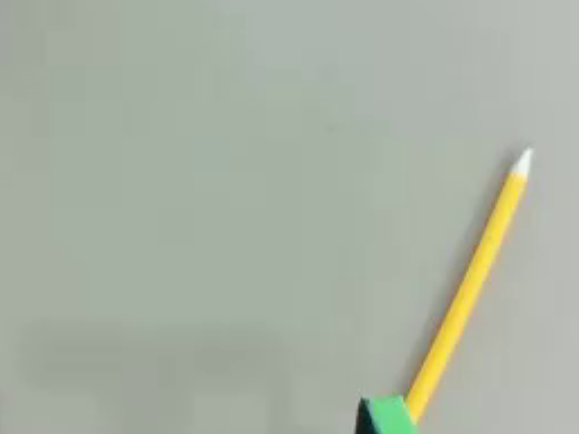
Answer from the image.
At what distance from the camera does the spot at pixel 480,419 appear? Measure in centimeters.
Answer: About 30.6 cm from the camera.
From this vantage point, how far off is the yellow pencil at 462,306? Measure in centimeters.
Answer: The yellow pencil at 462,306 sits about 30.0 cm away.
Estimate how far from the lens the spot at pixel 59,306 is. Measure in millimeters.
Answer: Roughly 256 mm.
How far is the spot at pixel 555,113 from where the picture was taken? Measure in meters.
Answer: Roughly 0.334 m.
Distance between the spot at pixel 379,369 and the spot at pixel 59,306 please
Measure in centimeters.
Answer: About 11.6 cm apart.
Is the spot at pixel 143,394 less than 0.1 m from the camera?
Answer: no
